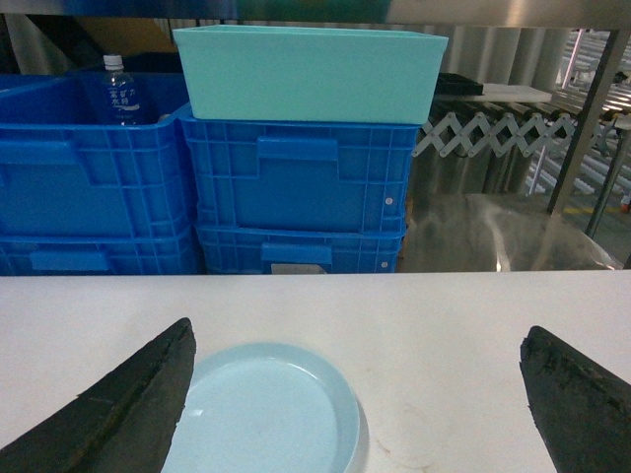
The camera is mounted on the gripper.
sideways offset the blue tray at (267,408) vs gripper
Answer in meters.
left by 0.063
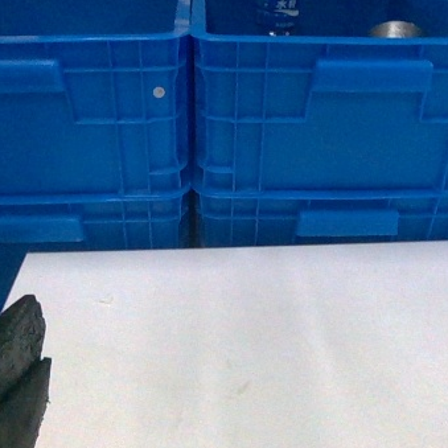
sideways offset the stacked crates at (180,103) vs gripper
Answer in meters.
left by 0.044
